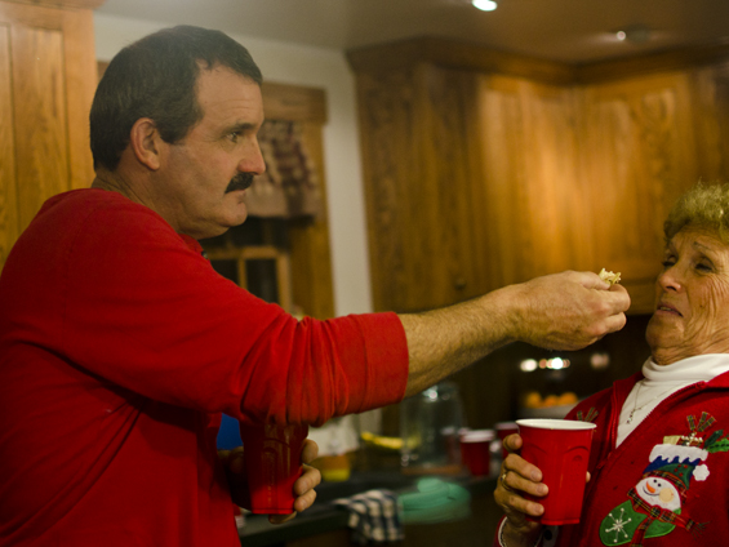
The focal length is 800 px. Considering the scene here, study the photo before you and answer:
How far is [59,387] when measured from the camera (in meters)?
0.97

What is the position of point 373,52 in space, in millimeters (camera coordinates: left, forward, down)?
(-43, 3746, -1040)

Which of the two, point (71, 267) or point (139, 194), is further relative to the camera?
point (139, 194)

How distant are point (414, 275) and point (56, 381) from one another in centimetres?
287

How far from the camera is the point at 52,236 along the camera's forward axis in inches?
38.0

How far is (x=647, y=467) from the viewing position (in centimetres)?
133

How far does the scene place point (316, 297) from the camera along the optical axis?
369 cm

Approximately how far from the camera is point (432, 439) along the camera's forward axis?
3541 mm

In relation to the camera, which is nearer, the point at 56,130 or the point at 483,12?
the point at 56,130

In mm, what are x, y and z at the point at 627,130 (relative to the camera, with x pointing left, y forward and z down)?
(-1421, 4277, -770)

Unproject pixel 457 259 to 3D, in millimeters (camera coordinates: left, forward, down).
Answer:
(-444, 3796, -65)

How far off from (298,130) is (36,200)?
1.55 meters

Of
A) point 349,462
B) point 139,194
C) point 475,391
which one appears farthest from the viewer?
point 475,391

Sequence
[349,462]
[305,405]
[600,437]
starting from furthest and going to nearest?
[349,462] → [600,437] → [305,405]

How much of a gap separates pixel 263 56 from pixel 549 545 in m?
2.68

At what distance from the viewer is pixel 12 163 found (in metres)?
2.26

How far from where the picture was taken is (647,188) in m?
4.22

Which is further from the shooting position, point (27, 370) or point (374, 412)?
point (374, 412)

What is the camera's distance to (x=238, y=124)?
110cm

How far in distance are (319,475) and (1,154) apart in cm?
156

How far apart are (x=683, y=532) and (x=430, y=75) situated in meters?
2.81

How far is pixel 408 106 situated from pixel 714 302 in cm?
248

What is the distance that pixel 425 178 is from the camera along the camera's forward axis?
147 inches
